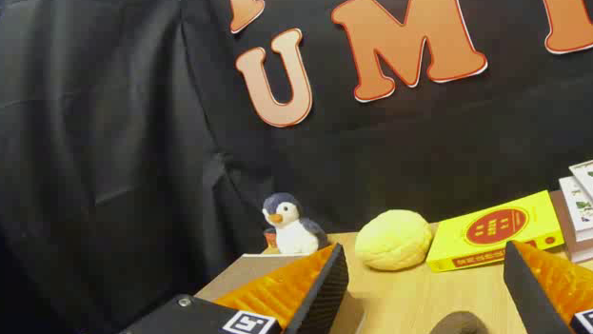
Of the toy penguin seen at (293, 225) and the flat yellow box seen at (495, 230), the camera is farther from the toy penguin.
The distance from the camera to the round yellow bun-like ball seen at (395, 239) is 58.1 centimetres.
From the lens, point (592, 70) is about 45.7 centimetres away.
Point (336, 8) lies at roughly 76.7 centimetres from the camera.
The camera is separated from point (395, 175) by 85.5 centimetres.
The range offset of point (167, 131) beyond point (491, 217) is 59.6 centimetres.
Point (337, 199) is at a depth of 100.5 centimetres.
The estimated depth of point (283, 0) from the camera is 86.9 centimetres.
